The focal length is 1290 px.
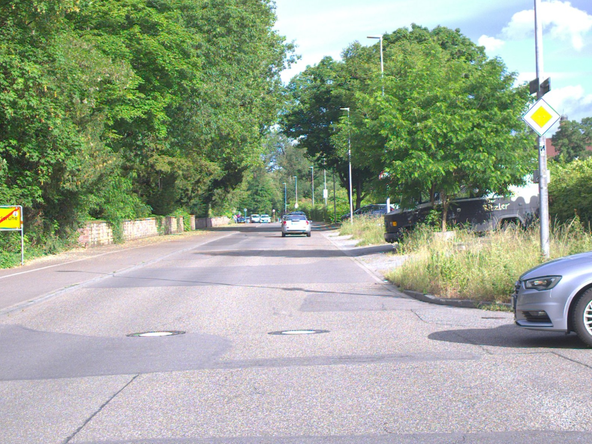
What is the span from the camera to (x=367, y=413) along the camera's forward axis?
8.99 m

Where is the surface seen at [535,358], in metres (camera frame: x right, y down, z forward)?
(2.27, 1.28, 12.30)

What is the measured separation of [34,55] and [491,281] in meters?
23.2

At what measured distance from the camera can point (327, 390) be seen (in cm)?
1018

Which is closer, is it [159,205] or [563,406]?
[563,406]

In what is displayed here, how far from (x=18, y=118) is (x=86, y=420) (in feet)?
104

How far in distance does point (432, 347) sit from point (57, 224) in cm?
3743

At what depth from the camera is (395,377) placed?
10.9 metres

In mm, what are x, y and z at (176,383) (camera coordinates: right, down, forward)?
(-1032, 1386, 11165)

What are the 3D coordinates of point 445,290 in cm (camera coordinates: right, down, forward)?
(247, 112, 2151)

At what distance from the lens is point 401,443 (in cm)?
786

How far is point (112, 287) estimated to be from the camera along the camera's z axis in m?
26.7

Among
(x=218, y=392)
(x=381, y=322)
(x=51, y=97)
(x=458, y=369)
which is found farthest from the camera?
(x=51, y=97)

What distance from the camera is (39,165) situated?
147ft

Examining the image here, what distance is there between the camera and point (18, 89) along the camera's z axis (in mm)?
43136

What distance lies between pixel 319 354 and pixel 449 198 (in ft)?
96.2

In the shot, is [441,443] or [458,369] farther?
[458,369]

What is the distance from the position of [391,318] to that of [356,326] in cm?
115

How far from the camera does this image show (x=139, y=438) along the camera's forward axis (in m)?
8.23

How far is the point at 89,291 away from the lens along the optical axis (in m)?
25.7

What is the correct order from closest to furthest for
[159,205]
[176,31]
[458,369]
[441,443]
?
1. [441,443]
2. [458,369]
3. [176,31]
4. [159,205]

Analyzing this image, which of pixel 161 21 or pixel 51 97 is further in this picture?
pixel 161 21

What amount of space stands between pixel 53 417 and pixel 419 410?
8.71 feet
